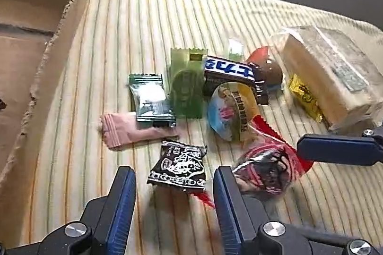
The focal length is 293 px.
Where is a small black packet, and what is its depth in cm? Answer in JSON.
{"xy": [178, 164], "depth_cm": 15.0}
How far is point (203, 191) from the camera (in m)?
0.140
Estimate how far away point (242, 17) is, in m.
0.302
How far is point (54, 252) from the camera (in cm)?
6.6
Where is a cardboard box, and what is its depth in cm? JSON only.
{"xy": [67, 13], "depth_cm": 13.8}
